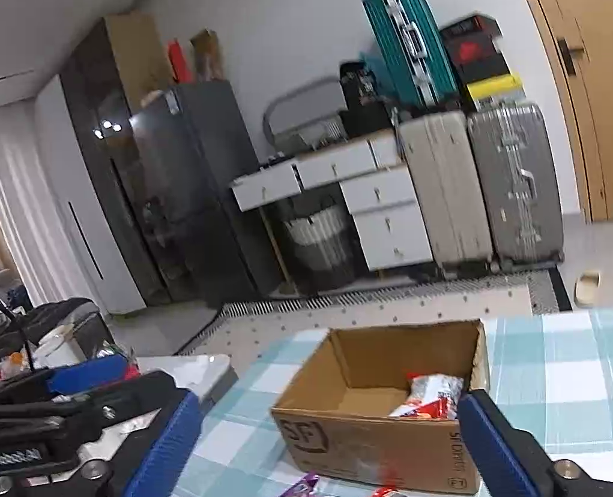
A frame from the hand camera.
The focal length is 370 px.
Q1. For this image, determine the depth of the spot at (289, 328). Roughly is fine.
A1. around 6 feet

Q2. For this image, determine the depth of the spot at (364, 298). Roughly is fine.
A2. around 6 feet

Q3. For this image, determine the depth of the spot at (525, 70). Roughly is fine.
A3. around 6 feet

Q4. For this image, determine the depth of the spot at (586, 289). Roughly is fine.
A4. around 4 feet

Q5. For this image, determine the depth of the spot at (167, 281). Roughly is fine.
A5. around 9 feet

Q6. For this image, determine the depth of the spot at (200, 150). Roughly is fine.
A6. around 7 feet

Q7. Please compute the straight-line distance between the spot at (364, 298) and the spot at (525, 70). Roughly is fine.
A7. around 5 feet

